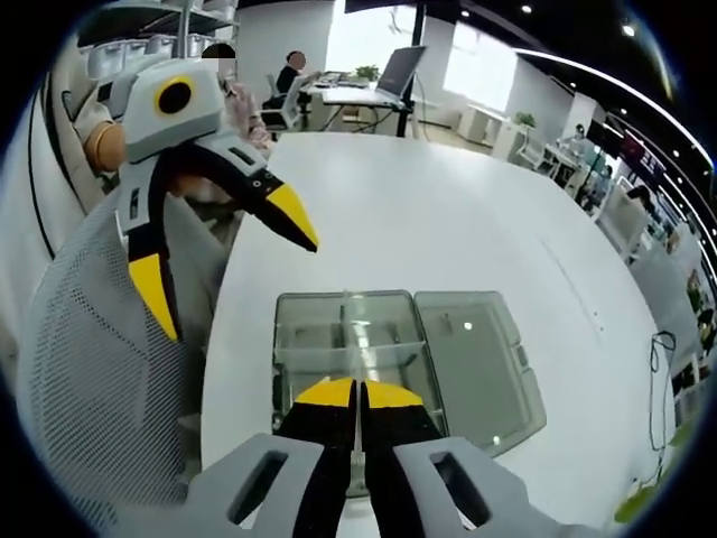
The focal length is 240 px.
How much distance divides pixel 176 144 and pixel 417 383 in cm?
26.6

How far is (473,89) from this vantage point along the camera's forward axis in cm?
321.0

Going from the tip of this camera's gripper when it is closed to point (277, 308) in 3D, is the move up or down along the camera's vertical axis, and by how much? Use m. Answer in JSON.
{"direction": "up", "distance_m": 0.034}

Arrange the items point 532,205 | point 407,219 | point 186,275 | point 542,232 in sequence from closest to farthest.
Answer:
1. point 186,275
2. point 407,219
3. point 542,232
4. point 532,205

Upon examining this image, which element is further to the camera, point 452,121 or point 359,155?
point 452,121

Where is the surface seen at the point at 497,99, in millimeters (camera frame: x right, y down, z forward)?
(2846, -3596, 3236)

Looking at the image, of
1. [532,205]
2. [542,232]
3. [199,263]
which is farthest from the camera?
[532,205]

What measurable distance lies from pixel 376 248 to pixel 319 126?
251.9cm

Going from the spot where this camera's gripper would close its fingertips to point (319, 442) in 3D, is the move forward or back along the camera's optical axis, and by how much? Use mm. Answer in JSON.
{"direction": "back", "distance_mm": 68}

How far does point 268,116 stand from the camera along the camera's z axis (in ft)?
5.666

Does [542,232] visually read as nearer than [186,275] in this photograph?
No

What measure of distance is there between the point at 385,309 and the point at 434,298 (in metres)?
0.048

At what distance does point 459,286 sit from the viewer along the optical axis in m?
0.279

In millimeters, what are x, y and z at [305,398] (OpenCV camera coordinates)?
(-21, 49, 82)

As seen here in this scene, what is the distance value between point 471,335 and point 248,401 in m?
0.212

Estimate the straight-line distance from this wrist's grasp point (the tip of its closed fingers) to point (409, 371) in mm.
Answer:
82

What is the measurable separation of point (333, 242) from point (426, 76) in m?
4.872

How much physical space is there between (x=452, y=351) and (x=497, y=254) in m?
0.222

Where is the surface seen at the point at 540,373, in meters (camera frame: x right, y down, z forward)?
(0.217, 0.120, 0.203)

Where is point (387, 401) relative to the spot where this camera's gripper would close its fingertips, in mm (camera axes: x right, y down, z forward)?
(7, -11, -42)

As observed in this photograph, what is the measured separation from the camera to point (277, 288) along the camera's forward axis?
0.248m

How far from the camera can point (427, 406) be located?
16.0 centimetres

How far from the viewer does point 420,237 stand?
1.091 ft

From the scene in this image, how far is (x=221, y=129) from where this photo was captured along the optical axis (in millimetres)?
136

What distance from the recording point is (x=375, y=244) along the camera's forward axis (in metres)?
0.311

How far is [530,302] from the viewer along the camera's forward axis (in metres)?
0.275

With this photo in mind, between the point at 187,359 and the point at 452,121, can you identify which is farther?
the point at 452,121
